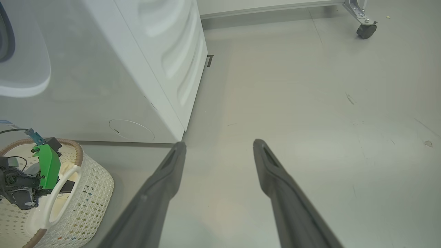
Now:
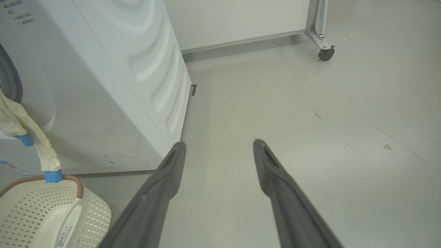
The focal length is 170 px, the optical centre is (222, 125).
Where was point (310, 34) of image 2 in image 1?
[350, 6]
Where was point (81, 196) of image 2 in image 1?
[80, 163]
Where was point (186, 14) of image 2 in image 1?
out of view
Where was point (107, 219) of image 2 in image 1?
[110, 190]
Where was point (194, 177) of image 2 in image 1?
[204, 155]
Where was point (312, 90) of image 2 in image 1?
[346, 70]
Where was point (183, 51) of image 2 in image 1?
[202, 16]
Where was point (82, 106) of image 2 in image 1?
[79, 59]
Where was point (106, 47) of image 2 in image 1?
out of view
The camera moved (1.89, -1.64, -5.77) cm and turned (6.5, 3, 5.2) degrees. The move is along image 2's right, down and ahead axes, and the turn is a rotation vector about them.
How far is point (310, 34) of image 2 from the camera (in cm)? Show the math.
In image 1: (350, 6)
Lens distortion: too large to triangulate
Estimated depth ~ 81.2 cm
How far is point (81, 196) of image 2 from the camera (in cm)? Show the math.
In image 1: (80, 163)
Lens distortion: too large to triangulate
Estimated depth ~ 34.9 cm
